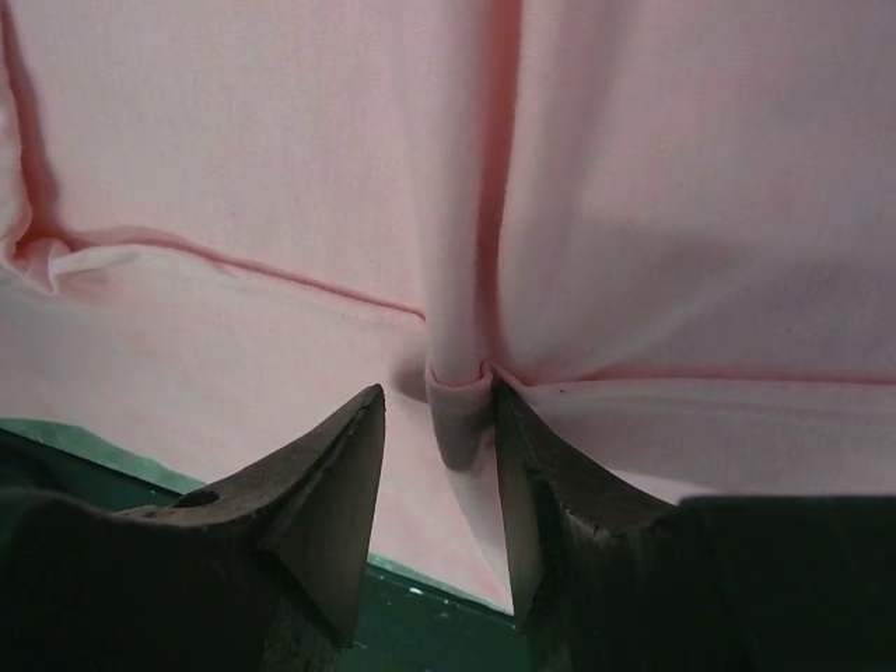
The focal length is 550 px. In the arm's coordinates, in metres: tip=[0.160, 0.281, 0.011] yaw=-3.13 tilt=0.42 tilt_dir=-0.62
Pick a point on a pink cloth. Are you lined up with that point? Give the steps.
Pink cloth: at (275, 206)
Spot straight below the gripper: (439, 401)
Gap right in the picture ≈ -0.044 m
Gap up in the picture ≈ 0.048 m
Picture right, in the arm's axes = (cos(yaw), sin(yaw)) = (cos(-3.13), sin(-3.13)) = (-1.000, -0.012)
Picture up, in the arm's axes = (-sin(yaw), cos(yaw)) = (0.012, -1.000)
Move = gap right * picture right + gap up * picture up = -0.044 * (-1.000, -0.012) + 0.048 * (0.012, -1.000) = (0.045, -0.047) m
Target = tip + move = (0.160, 0.281) + (0.045, -0.047) = (0.205, 0.234) m
Length of the move = sqrt(0.045^2 + (-0.047)^2) = 0.065 m
Lined up (within 0.02 m)? 0.065 >= 0.02, so no
